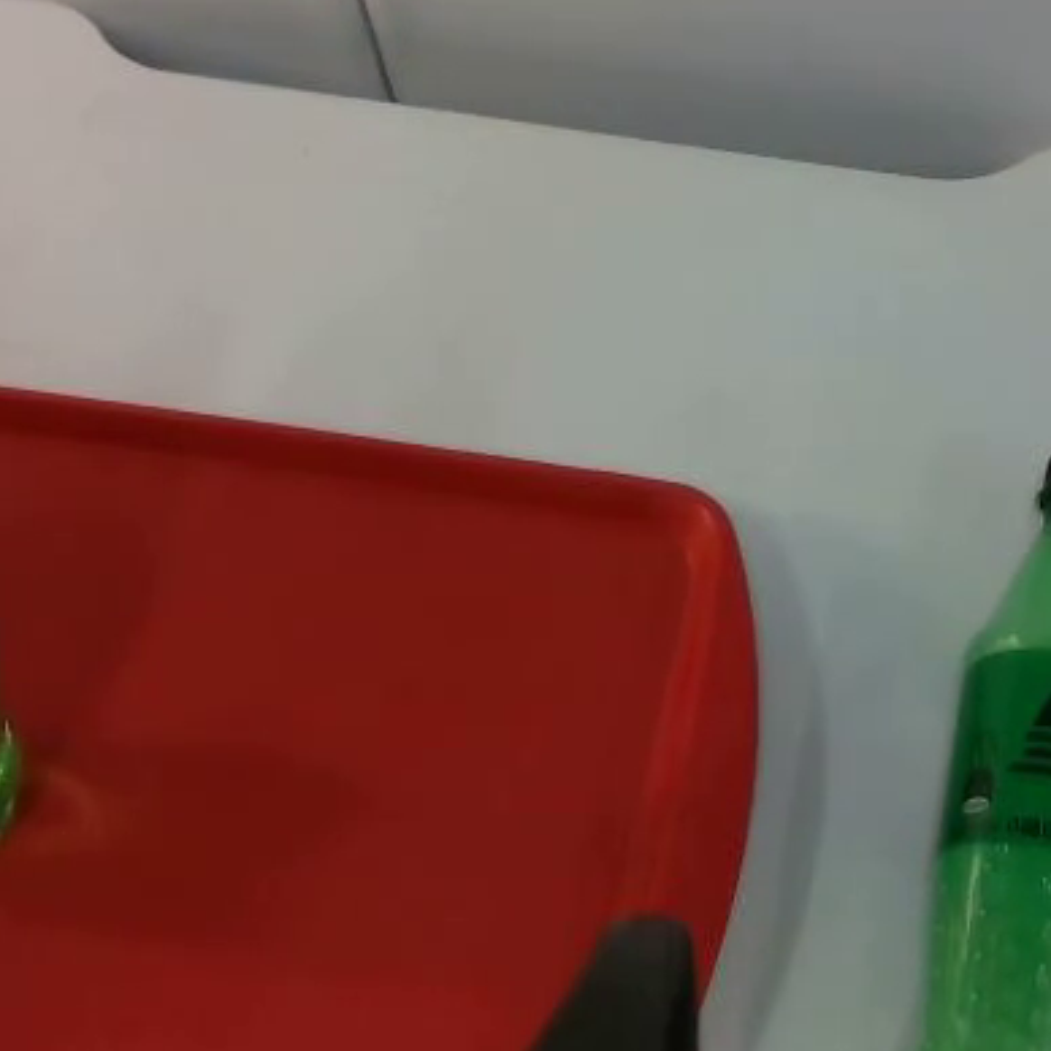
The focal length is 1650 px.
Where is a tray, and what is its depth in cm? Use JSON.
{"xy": [391, 697], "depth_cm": 53.6}
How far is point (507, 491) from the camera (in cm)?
56.8
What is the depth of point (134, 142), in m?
0.657
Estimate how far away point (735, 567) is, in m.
0.541
